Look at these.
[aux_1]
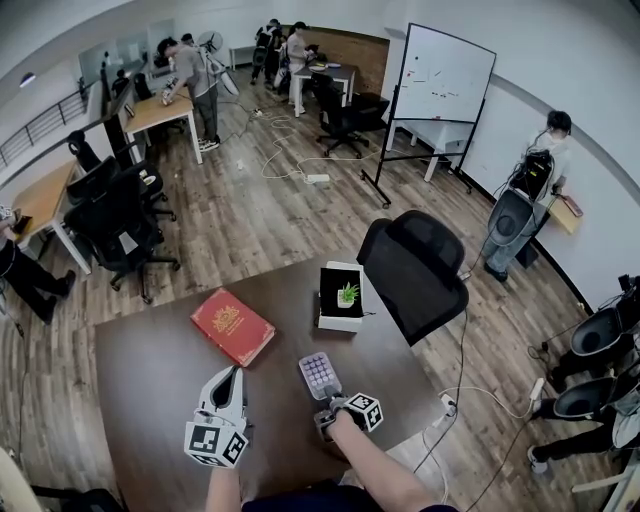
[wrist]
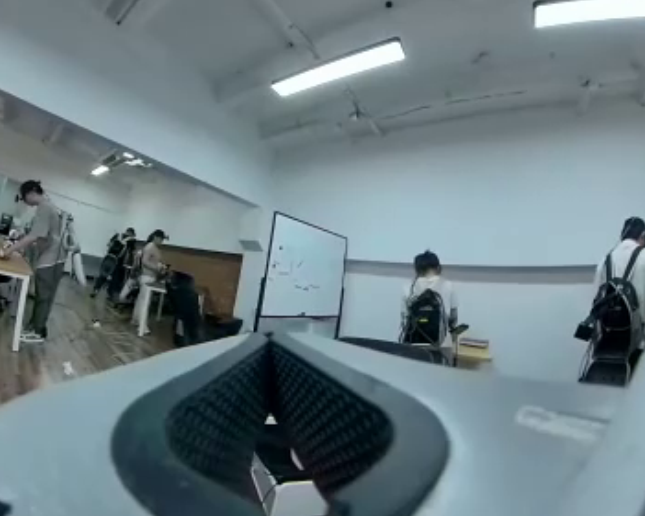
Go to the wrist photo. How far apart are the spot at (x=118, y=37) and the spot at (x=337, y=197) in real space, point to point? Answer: Close to 311 cm.
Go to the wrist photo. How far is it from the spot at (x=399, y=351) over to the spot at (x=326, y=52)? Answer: 271 cm or so.
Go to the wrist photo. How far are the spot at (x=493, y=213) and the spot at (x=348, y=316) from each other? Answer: Close to 184 cm.
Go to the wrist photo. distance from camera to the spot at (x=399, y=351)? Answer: 82 cm.
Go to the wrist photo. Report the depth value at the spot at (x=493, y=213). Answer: It's 257 cm away.
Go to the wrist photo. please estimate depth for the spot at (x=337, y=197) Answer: Around 343 cm.
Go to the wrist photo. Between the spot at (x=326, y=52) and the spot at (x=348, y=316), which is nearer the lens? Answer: That's the spot at (x=326, y=52).
